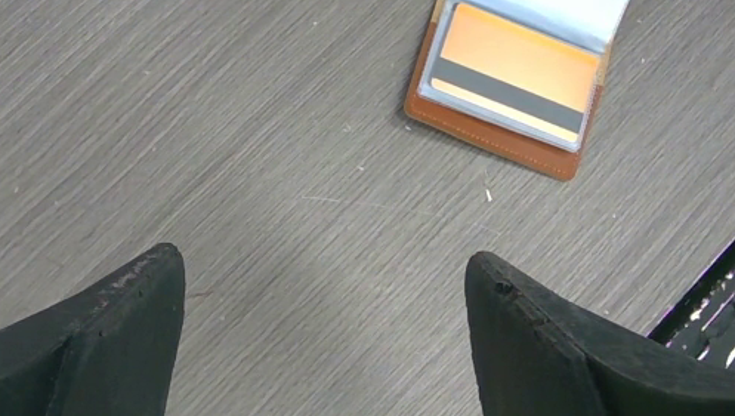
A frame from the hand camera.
Prompt: distance from camera to the surface at (544, 12)? (in inches)
Response: ~13.9in

Prompt: Work out which of the surface at (565, 369) and the surface at (77, 191) is closer to the camera.
Response: The surface at (565, 369)

Prompt: what depth is the surface at (655, 18) at
(in inches)
Response: ~14.8in

Prompt: Estimate the distance that separates the surface at (311, 111) and the surface at (655, 18). (in inches)
Response: ~8.2in

Prompt: For this image, determine the depth of the surface at (701, 388). (in inches)
Response: ~2.6in

Prompt: What's the distance to the surface at (311, 111) from the camera position? (in inches)
Response: ~13.7in

Prompt: Tell me the distance between the camera and the surface at (407, 0). (in inches)
Response: ~14.2in

Prompt: how far away is the surface at (544, 12) from the surface at (407, 0)
(in inches)
Response: ~3.0in

